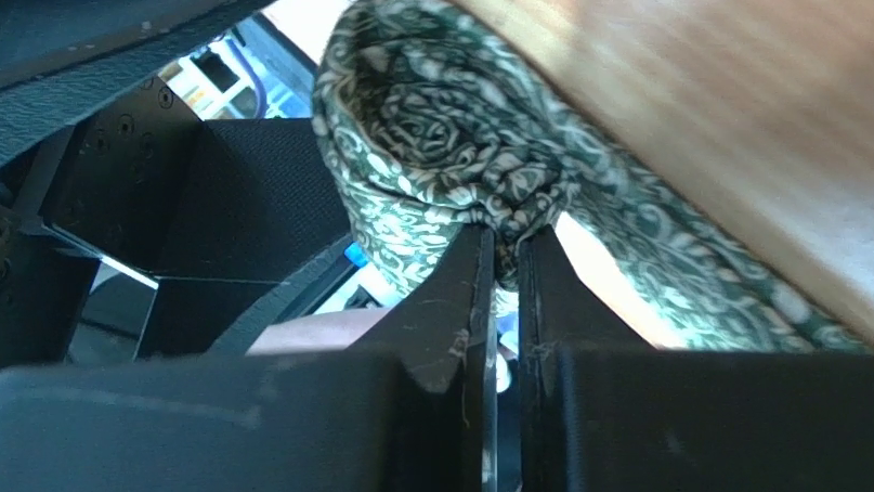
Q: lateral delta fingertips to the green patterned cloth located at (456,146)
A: 11 millimetres left
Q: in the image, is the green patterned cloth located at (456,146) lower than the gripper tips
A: no
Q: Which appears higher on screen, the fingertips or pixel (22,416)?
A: the fingertips
